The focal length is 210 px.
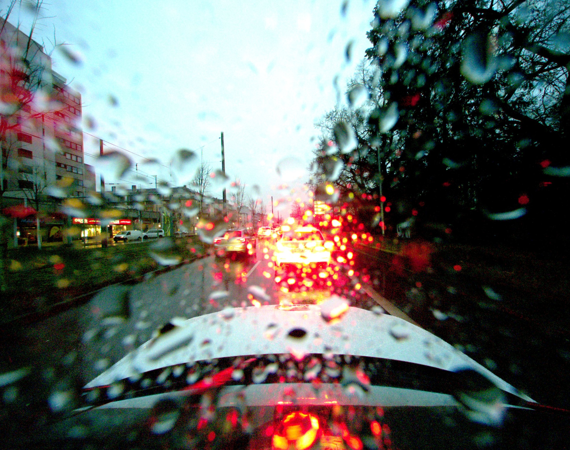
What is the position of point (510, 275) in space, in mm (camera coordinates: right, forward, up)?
(4640, 4464, -1064)

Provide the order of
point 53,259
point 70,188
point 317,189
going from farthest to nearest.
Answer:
point 70,188 → point 317,189 → point 53,259

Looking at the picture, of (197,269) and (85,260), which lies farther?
(85,260)

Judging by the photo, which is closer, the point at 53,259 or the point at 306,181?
the point at 53,259

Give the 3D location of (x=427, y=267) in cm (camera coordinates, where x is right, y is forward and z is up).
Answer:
(455, 702, -144)

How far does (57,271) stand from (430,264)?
12932 millimetres

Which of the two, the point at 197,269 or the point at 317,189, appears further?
the point at 317,189

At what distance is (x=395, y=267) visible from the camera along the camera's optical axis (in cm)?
744

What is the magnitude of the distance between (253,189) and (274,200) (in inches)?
1072

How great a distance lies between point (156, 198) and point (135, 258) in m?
25.1

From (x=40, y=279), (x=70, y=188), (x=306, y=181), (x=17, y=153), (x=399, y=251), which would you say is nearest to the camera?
(x=17, y=153)

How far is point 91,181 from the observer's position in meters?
61.8

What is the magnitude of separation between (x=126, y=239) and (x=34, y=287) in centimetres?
4115

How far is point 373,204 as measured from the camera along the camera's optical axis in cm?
1464

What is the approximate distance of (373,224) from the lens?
646 inches

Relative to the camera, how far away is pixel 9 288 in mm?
5421

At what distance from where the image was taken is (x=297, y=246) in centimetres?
646

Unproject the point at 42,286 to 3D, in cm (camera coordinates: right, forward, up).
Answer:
(-616, 534, -155)

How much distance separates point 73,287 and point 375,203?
15.0 meters

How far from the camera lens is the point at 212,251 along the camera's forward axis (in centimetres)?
1226

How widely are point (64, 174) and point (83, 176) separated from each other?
167 inches

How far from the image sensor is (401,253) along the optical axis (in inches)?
352

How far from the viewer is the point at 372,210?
1613 cm
